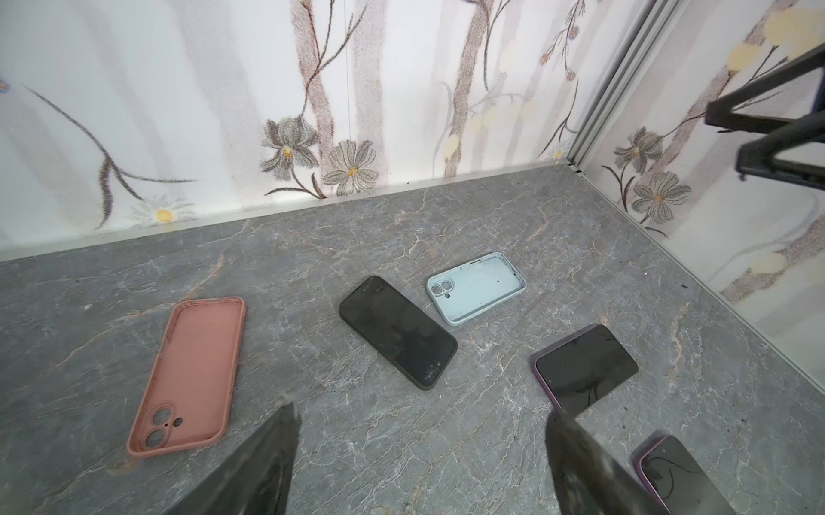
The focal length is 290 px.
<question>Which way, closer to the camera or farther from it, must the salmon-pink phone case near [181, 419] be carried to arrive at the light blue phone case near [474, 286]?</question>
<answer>farther</answer>
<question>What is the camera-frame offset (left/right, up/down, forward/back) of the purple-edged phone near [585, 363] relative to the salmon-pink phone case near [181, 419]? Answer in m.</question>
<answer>0.45 right, 0.01 up and 0.10 forward</answer>
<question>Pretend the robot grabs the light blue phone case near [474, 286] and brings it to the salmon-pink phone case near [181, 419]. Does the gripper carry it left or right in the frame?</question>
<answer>left</answer>
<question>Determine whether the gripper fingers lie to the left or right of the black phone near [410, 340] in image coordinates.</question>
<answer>right</answer>
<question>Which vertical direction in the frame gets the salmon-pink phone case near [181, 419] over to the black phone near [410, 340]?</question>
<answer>up</answer>
